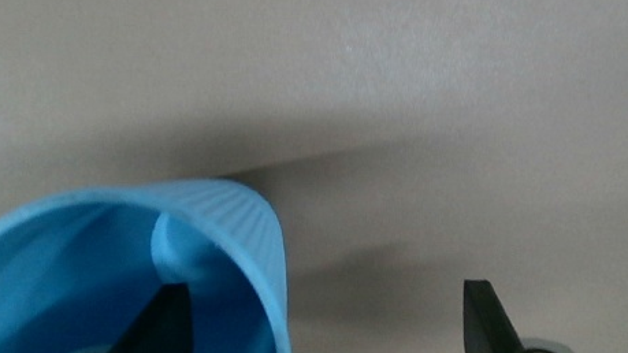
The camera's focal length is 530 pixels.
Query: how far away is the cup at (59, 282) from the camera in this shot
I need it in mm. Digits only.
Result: 162
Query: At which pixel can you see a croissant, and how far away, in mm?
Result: No croissant visible
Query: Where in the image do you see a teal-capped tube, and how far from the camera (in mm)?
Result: Can't see any teal-capped tube
